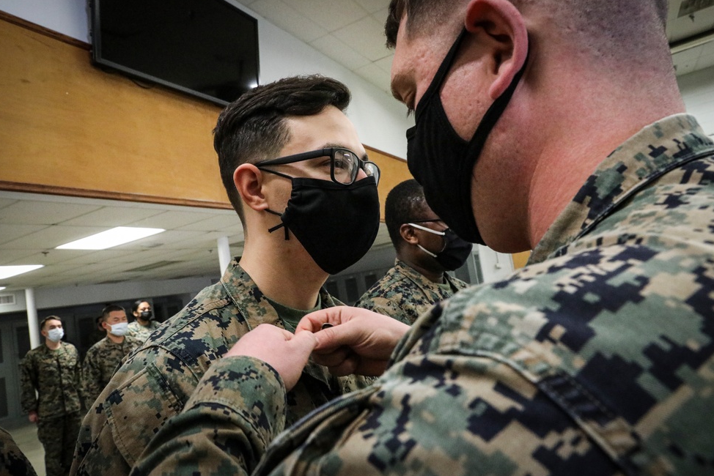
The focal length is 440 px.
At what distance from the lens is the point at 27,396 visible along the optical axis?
5642 millimetres

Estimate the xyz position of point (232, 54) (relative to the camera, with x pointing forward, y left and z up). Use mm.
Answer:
(4076, 1156, 1698)

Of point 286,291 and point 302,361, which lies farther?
point 286,291

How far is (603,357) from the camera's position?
1.13 ft

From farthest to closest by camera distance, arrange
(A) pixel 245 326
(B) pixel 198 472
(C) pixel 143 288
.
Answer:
(C) pixel 143 288
(A) pixel 245 326
(B) pixel 198 472

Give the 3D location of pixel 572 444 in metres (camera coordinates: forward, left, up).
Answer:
(0.33, -0.16, -0.15)

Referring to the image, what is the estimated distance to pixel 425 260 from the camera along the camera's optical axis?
2791 millimetres

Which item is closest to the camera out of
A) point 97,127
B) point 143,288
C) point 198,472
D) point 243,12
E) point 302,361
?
point 198,472

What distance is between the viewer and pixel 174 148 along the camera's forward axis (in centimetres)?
361

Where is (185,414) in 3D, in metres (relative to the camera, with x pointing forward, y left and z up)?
(0.75, 0.29, -0.30)

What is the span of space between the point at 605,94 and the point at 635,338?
433mm

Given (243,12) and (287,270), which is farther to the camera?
(243,12)

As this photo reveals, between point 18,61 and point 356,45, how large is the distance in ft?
11.6

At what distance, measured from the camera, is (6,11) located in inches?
109

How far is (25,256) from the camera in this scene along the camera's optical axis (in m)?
5.63

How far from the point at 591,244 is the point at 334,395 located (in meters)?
0.87

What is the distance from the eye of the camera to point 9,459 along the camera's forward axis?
0.98 meters

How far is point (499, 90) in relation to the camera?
2.34 ft

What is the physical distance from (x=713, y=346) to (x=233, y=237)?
6210mm

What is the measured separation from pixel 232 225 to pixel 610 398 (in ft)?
17.1

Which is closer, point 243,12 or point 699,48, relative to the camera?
point 243,12

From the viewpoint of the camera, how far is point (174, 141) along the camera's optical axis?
3614 millimetres

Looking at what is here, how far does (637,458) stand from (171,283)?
548 inches
